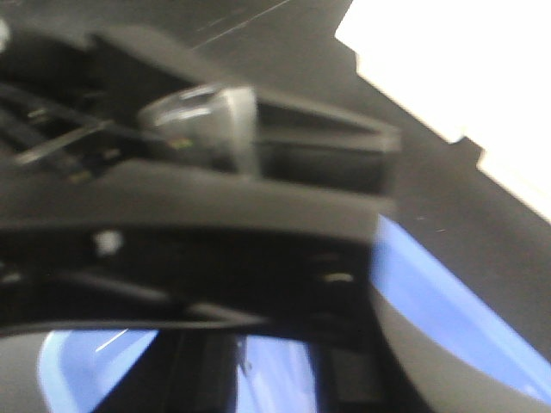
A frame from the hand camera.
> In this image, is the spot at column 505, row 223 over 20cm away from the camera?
yes
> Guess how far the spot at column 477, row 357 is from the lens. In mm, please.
284mm or so.
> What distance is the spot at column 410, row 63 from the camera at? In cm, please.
Roughly 39.7cm.
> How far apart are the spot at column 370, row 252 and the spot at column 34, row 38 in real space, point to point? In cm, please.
approx 10.1cm
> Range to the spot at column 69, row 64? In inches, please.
Depth: 4.6in.
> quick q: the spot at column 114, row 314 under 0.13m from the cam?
yes
